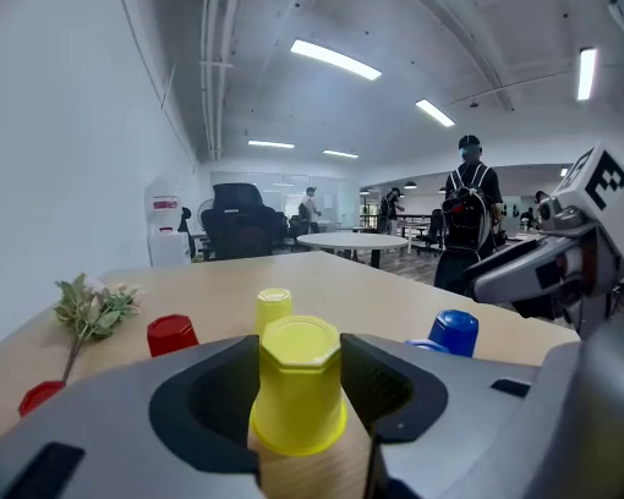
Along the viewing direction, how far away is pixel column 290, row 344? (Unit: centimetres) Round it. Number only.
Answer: 11
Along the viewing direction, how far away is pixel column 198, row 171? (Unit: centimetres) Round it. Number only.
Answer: 415
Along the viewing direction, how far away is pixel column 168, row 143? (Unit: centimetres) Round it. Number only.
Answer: 160
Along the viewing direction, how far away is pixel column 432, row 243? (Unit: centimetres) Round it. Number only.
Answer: 435
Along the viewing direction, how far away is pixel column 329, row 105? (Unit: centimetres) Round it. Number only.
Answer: 376
